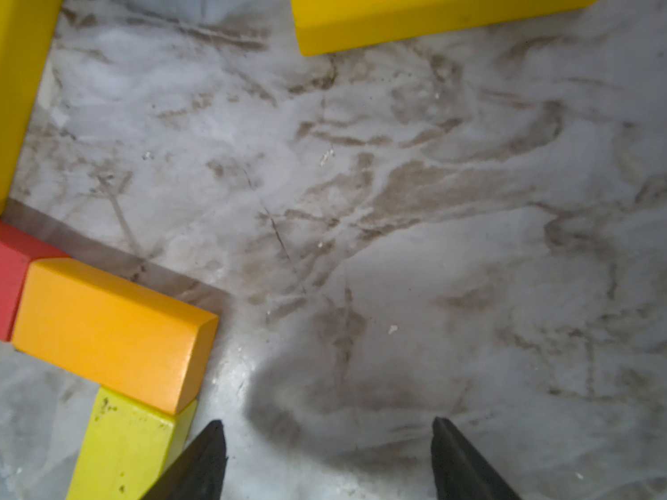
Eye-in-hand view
Let me know the depth of the lime-yellow leg. (in inches) Round it. Tell me briefly. Maybe 4 in.
What's the distance from my viewpoint to the orange block (inches)? Round it. Tell me briefly. About 4 in.
Tell me the up/down offset of the orange block relative to the end effector's line of sight in the wrist image. (in inches) Round it. Tell me briefly. Go 1 in up.
